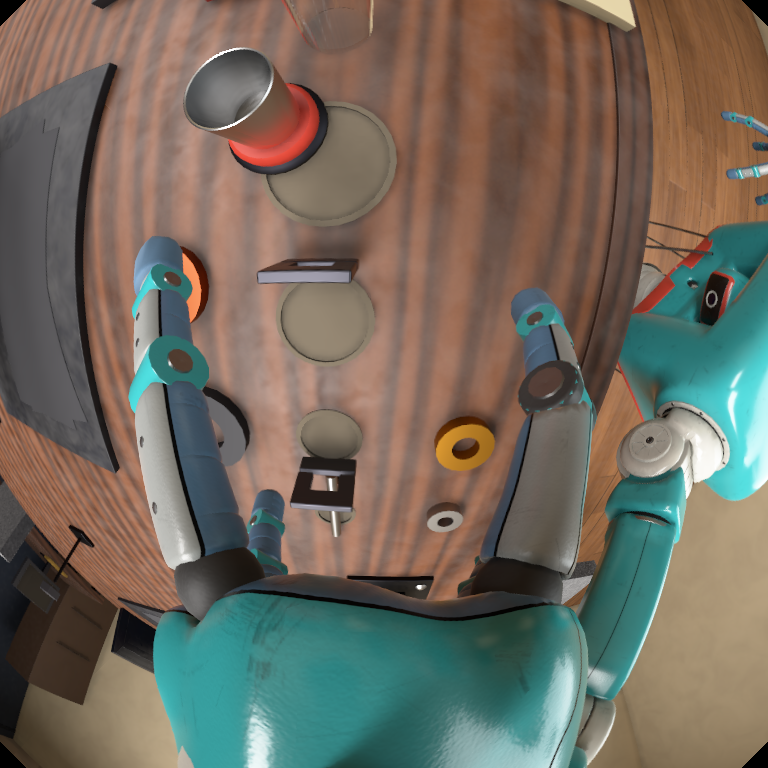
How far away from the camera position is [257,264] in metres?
0.287

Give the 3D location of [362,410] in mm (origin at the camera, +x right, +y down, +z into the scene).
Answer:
(-25, 31, 371)

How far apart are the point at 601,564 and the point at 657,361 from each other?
25.7 centimetres

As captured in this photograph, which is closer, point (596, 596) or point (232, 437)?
point (596, 596)

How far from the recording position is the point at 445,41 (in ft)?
0.569

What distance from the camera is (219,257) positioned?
281 millimetres

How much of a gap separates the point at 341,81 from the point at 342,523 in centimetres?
57.4

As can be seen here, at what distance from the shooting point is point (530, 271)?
292mm

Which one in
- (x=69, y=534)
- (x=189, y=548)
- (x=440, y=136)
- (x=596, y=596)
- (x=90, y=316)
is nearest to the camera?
(x=189, y=548)

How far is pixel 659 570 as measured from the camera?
0.173m

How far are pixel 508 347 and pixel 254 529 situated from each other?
0.308 m

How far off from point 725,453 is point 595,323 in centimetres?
23.3

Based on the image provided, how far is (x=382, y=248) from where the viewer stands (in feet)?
0.931

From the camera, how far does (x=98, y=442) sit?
1.260 feet

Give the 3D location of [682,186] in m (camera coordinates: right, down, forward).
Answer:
(1.336, -0.884, 0.752)

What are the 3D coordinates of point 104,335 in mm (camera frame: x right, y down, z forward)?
(-388, -67, 314)

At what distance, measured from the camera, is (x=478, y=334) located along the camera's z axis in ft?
1.070

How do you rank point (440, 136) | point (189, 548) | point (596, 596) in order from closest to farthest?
point (189, 548)
point (596, 596)
point (440, 136)

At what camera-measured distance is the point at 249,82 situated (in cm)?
15.2

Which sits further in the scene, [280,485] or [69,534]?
[69,534]

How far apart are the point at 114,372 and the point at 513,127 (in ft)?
1.906

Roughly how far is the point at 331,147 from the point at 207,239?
15.6 centimetres

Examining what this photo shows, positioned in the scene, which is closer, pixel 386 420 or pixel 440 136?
pixel 440 136
